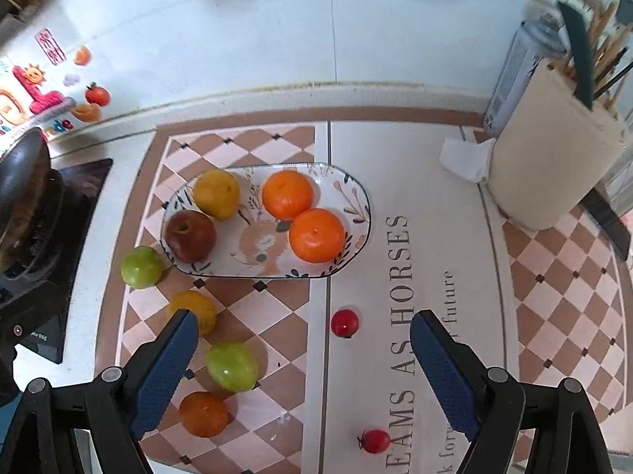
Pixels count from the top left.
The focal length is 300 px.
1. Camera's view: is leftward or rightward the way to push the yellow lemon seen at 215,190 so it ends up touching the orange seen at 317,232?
rightward
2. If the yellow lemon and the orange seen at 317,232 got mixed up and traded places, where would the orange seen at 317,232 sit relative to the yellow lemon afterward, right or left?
left
